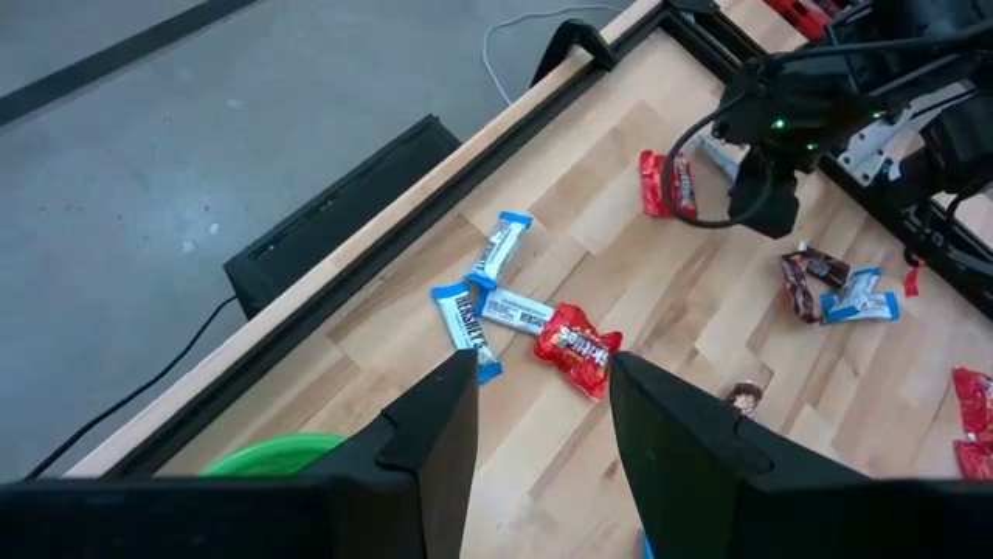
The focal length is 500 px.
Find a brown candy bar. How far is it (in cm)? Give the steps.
Pixel: (792, 261)
Edge pixels: (790, 255), (808, 322)
Size in pixels = √((808 - 790)² + (322 - 255)²) = 69 px
Physical size ≈ 7.6 cm
Depth = focal length × physical size / size in pixels = 500 × 7.6 / 69 = 55.1 cm
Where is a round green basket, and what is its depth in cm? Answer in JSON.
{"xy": [276, 457], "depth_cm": 28.2}
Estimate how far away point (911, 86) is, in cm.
35.1
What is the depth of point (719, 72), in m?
0.641
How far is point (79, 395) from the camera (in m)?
1.078
